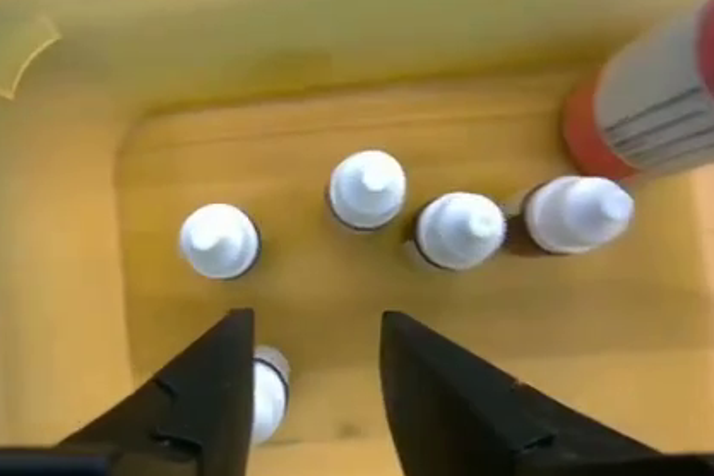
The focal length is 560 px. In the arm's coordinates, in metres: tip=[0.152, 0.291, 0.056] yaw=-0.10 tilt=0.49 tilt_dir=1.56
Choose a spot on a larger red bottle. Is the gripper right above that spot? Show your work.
Larger red bottle: at (701, 76)
Going straight down, the gripper lands at: (321, 333)
Offset right in the image ~ 0.072 m
Offset up in the image ~ 0.050 m
Image right, in the arm's axes = (cos(yaw), sin(yaw)) = (cos(-0.10), sin(-0.10)) = (0.995, -0.100)
Image up, in the arm's axes = (-sin(yaw), cos(yaw)) = (0.100, 0.995)
Move = offset right * image right + offset up * image up = 0.072 * (0.995, -0.100) + 0.050 * (0.100, 0.995) = (0.077, 0.043) m
Target = tip + move = (0.152, 0.291) + (0.077, 0.043) = (0.229, 0.334) m
Distance to move = sqrt(0.077**2 + 0.043**2) = 0.088 m
Lined up (within 0.02 m)? 0.088 >= 0.02, so no
